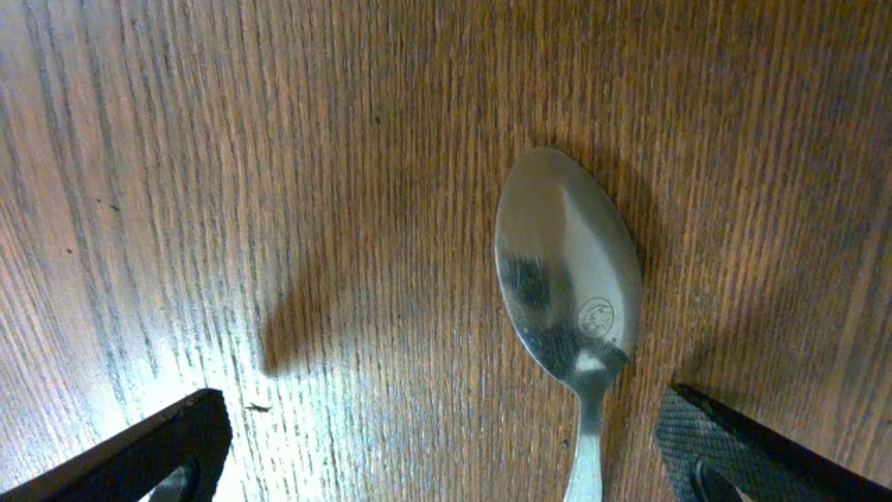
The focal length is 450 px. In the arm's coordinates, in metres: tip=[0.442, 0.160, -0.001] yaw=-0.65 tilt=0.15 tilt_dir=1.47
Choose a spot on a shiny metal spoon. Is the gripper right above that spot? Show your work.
Shiny metal spoon: pixel (565, 248)
Where the gripper would land: (445, 393)
Gap right in the picture: about 0.022 m
Gap up in the picture: about 0.037 m
Picture right, in the arm's axes = (cos(yaw), sin(yaw)) = (cos(-0.65), sin(-0.65)) = (0.796, -0.605)
Picture up, in the arm's axes = (-sin(yaw), cos(yaw)) = (0.605, 0.796)
Move = gap right * picture right + gap up * picture up = 0.022 * (0.796, -0.605) + 0.037 * (0.605, 0.796) = (0.040, 0.016) m
Target = tip + move = (0.442, 0.160) + (0.040, 0.016) = (0.482, 0.176) m
Length of the move = sqrt(0.040^2 + 0.016^2) = 0.043 m
Lined up (within 0.02 m)? 0.043 >= 0.02, so no
